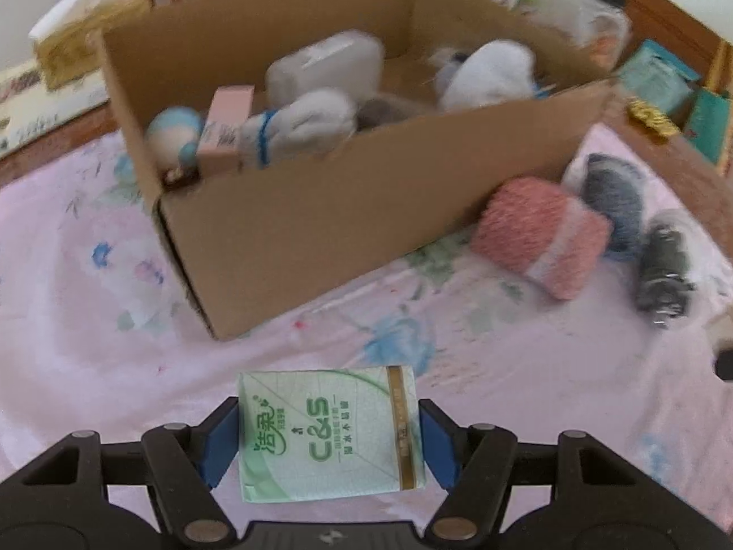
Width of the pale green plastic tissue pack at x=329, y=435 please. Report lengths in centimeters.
5.4 centimeters
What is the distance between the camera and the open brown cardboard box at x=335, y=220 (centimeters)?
17.6 centimeters
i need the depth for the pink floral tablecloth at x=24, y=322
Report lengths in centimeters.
21.4 centimeters
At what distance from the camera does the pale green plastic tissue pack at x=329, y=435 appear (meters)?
0.119 meters
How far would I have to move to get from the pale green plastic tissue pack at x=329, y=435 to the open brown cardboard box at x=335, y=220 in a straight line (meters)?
0.094 meters
